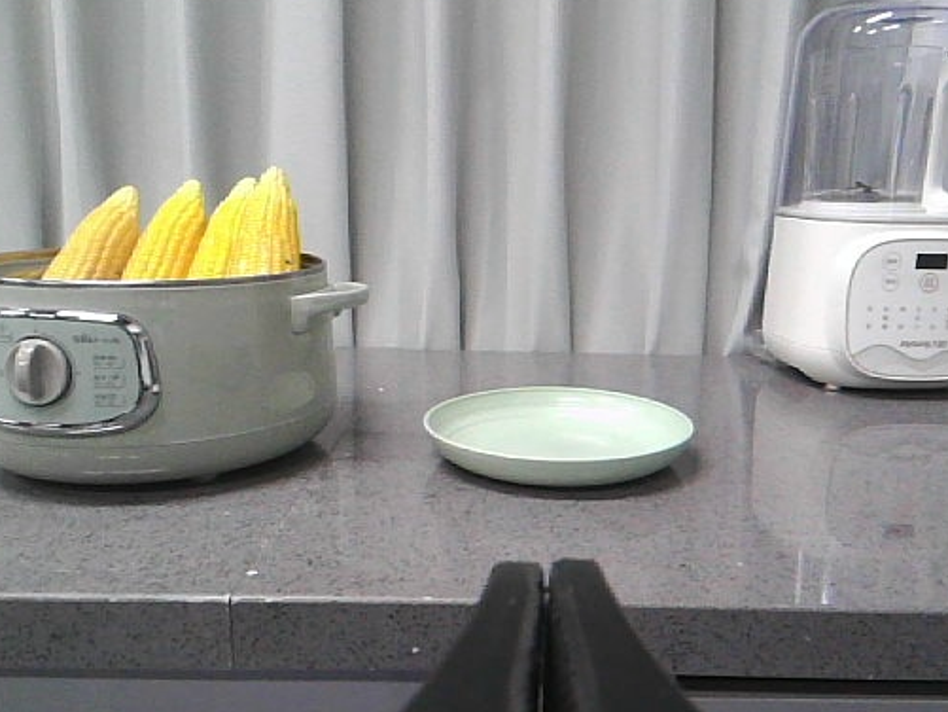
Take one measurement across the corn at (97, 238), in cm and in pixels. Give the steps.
True size: about 4.5 cm
Endpoints: (78, 224), (127, 260)
Size in the image = sqrt((127 - 78)^2 + (260 - 224)^2) = 61 px
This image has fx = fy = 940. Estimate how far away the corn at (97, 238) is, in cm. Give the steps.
Distance from the camera = focal length * true size / size in the image = 940 * 4.5 / 61 = 69.3 cm
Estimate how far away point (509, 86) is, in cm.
103.0
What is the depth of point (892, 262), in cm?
86.4
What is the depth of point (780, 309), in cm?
97.6
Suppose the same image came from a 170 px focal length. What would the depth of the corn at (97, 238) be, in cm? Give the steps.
Distance from the camera = focal length * true size / size in the image = 170 * 4.5 / 61 = 12.5 cm
